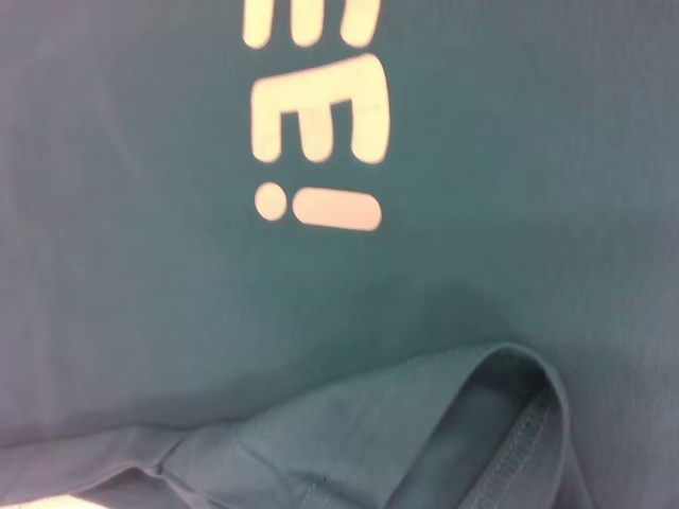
camera-to-point 632,163 distance (cm): 17.6
true distance point 105,181 to point 608,306 (cm): 19.9
depth at point 105,181 (cm): 27.2
point 174,119 z-depth (cm): 24.9
point 608,306 z distance from camera (cm): 18.2
point 448,374 range from camera (cm): 19.6
